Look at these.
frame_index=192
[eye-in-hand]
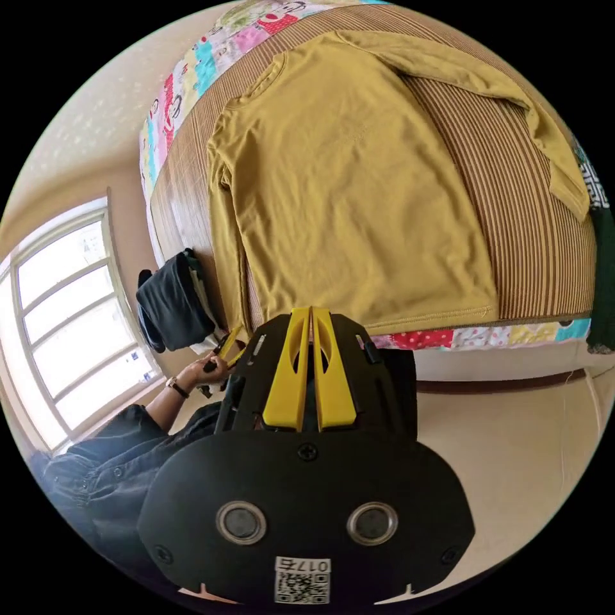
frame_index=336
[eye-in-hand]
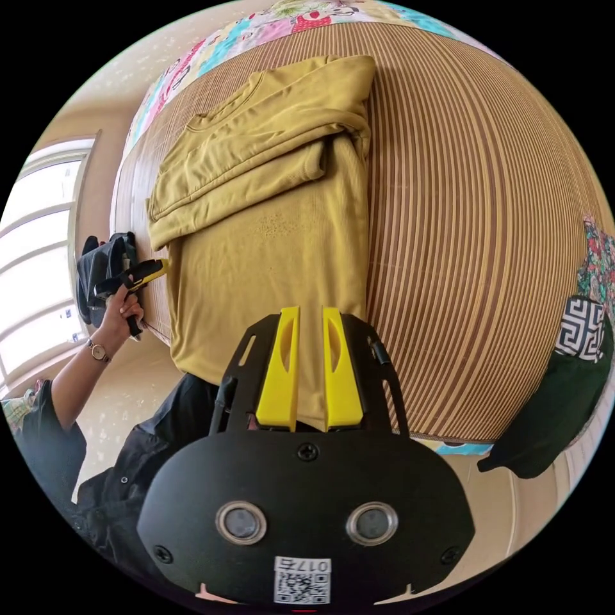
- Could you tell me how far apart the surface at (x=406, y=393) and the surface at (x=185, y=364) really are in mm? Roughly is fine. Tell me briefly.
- roughly 576mm
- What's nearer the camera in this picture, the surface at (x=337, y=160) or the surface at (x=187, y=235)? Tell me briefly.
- It looks like the surface at (x=337, y=160) is nearer.
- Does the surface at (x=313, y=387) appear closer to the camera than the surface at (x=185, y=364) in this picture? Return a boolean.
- true
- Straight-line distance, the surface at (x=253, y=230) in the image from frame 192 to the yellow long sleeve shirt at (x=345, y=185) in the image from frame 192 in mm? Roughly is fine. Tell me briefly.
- Best guess: 206mm.
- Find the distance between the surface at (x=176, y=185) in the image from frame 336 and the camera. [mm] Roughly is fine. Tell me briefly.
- It's roughly 289mm from the lens.
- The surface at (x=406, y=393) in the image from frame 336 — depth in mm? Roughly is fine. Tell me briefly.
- The depth is 231mm.
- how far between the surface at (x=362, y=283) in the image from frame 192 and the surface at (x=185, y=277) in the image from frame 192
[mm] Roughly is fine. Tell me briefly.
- My estimate is 504mm.
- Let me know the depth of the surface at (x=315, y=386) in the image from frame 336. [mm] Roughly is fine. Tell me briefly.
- About 263mm from the camera.
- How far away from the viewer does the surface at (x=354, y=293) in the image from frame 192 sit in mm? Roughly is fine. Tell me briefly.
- It's roughly 276mm from the lens.
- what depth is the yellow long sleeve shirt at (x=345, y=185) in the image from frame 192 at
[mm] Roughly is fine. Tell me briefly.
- About 217mm.
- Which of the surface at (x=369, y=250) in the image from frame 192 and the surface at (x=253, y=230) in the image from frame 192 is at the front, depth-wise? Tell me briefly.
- It's the surface at (x=369, y=250) in the image from frame 192.
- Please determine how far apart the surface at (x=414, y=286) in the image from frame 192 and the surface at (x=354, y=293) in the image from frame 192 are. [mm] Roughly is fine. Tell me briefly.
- That's roughly 93mm.
